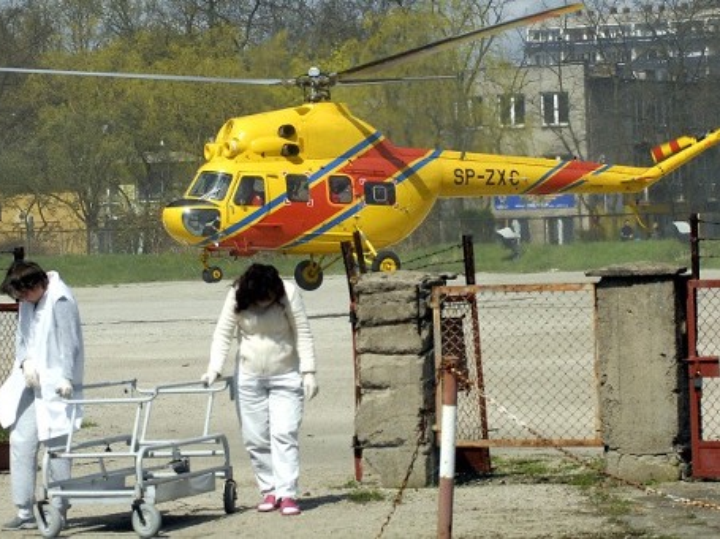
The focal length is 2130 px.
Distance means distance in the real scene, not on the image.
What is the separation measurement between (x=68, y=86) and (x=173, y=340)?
47791 millimetres

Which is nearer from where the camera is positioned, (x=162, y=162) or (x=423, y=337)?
(x=423, y=337)

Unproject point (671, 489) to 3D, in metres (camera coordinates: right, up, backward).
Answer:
(1.97, -1.39, -13.52)

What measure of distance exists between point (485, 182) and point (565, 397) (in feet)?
61.7

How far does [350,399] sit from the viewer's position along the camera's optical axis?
66.8 feet

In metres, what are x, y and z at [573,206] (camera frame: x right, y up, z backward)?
(7.98, 2.36, -79.73)

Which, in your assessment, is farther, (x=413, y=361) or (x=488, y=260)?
(x=488, y=260)

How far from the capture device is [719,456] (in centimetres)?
1377

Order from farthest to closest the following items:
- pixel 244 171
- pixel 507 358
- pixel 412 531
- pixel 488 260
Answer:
pixel 488 260, pixel 244 171, pixel 507 358, pixel 412 531

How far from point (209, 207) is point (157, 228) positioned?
1274 inches

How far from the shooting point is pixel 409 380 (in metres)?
14.1

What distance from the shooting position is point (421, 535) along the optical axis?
12.0 m

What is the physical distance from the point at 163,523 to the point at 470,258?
3.35 m

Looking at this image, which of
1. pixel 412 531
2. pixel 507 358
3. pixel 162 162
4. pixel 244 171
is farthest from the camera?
pixel 162 162

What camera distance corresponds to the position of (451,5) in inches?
2607

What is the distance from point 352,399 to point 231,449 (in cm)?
291

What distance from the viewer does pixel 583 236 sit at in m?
66.0

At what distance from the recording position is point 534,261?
54789 mm

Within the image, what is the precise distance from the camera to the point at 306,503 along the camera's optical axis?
1369cm

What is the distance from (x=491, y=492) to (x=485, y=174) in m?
24.3

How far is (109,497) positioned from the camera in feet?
41.2

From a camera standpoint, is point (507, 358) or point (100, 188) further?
point (100, 188)

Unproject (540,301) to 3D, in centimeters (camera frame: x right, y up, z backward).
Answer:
(293, -51, -3468)
